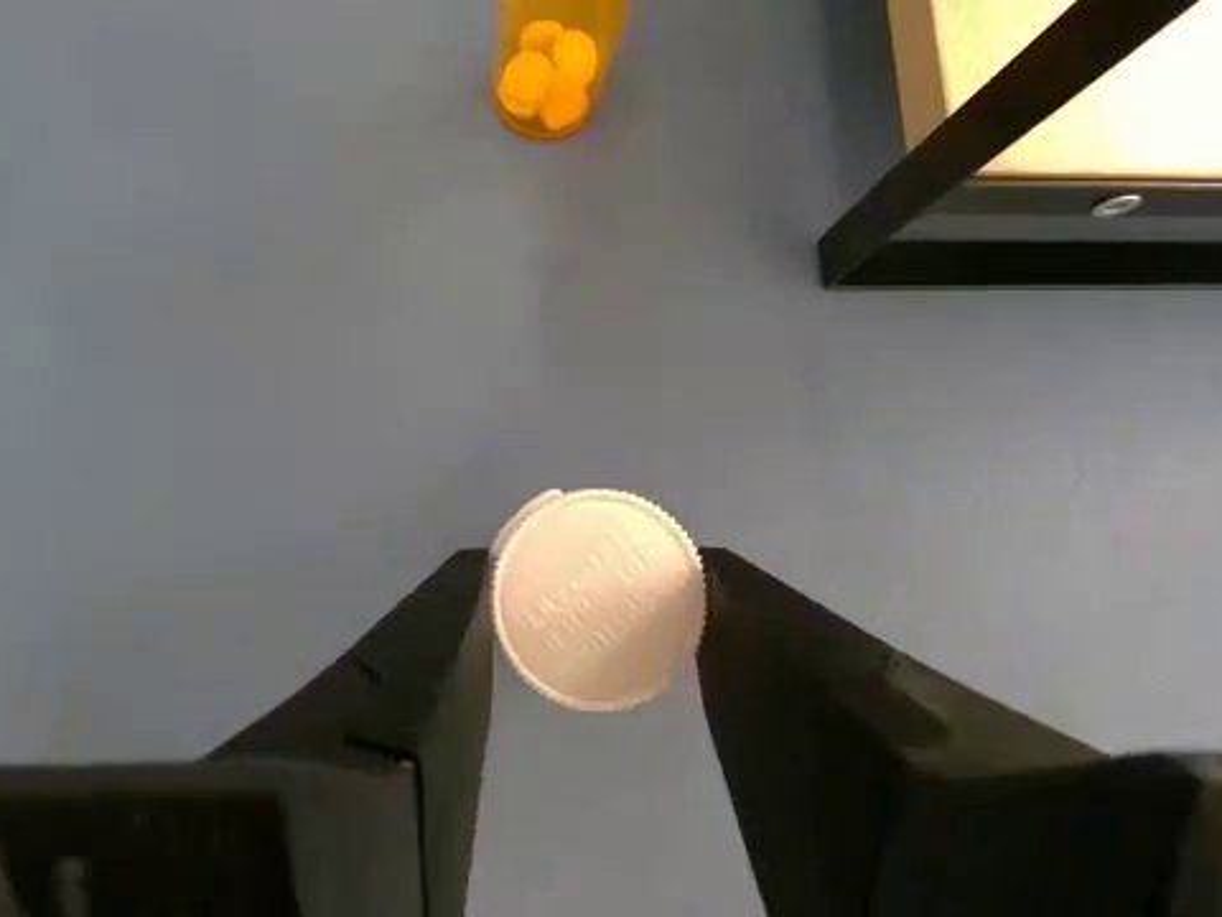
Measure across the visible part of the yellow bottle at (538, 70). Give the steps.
True size ≈ 2.2 cm
Edges: (495, 70), (607, 70)
Apparent size = 607 − 495 = 112 px
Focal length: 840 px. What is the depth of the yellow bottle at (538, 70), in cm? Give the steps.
Distance = focal length × true size / apparent size = 840 × 2.2 / 112 = 16.5 cm
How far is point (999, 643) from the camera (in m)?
0.17
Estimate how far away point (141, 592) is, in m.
0.15
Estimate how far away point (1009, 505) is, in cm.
17.3
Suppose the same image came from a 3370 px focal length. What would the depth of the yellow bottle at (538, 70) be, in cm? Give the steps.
Distance = focal length × true size / apparent size = 3370 × 2.2 / 112 = 66.2 cm
